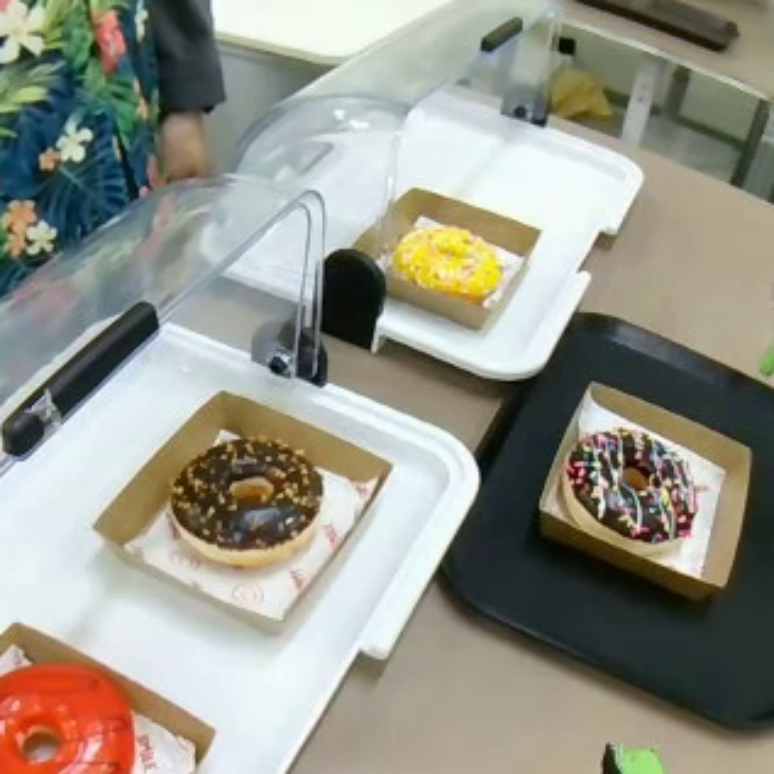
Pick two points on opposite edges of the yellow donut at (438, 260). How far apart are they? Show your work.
Real size ≈ 9.3 cm
Edge pixels: (396, 246), (502, 274)
Apparent size = sqrt((502 - 396)^2 + (274 - 246)^2) = 110 px
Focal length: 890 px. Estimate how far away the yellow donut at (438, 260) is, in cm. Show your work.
Depth = focal length * real size / apparent size = 890 * 9.3 / 110 = 75.2 cm
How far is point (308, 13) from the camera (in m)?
1.302
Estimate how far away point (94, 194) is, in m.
0.669
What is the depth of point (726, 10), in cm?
188.5
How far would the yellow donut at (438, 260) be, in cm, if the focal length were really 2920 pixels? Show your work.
Depth = focal length * real size / apparent size = 2920 * 9.3 / 110 = 246.9 cm
